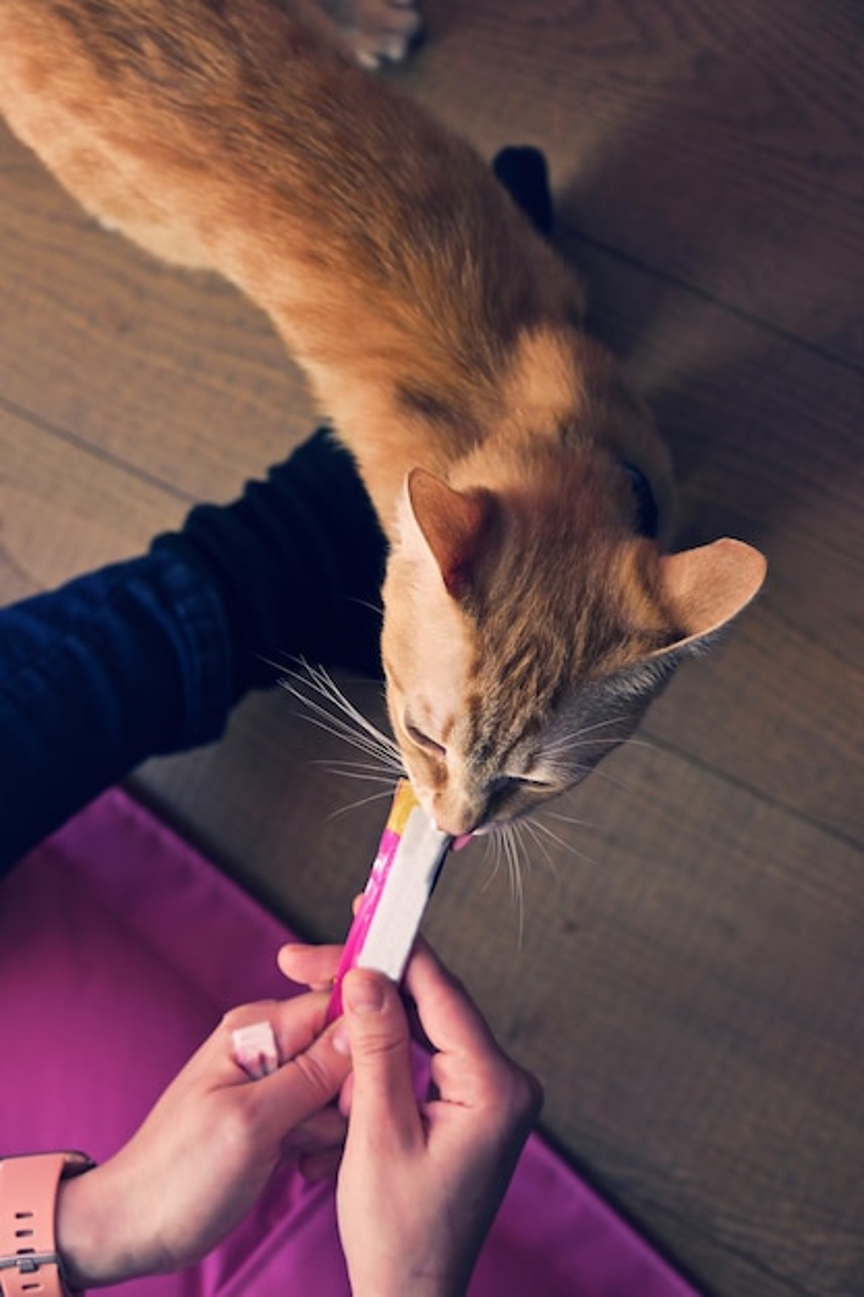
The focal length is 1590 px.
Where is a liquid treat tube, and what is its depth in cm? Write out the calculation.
Location: (394, 894)
Edge pixels: (332, 1020), (421, 806)
Span in pixels = √((421 − 332)² + (1020 − 806)²) = 232 px
Physical span ≈ 8.0 cm
Distance = focal length × physical span / span in pixels = 1590 × 8.0 / 232 = 54.8 cm
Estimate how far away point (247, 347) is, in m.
0.71
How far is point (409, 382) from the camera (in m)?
0.58
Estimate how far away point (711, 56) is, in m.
0.68
